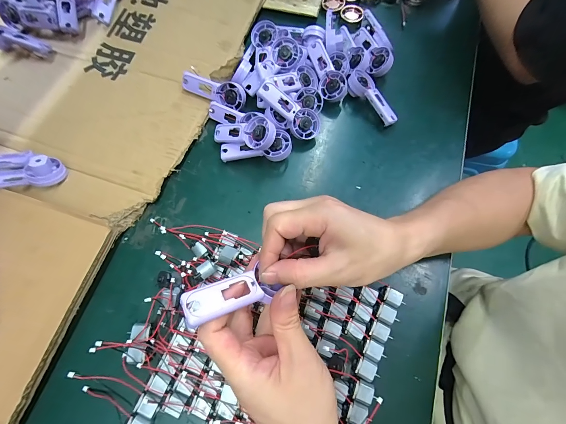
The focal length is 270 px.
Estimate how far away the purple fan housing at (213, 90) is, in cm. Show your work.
Edge pixels: (182, 77), (245, 100)
Physical size ≈ 9.5 cm
Size in pixels = √((245 - 182)² + (100 - 77)²) = 67 px
Distance from the camera = focal length · physical size / size in pixels = 270 · 9.5 / 67 = 38.3 cm
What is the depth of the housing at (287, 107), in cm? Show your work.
Edge pixels: (257, 91), (318, 133)
Physical size ≈ 9.8 cm
Size in pixels = √((318 - 257)² + (133 - 91)²) = 74 px
Distance from the camera = focal length · physical size / size in pixels = 270 · 9.8 / 74 = 35.8 cm
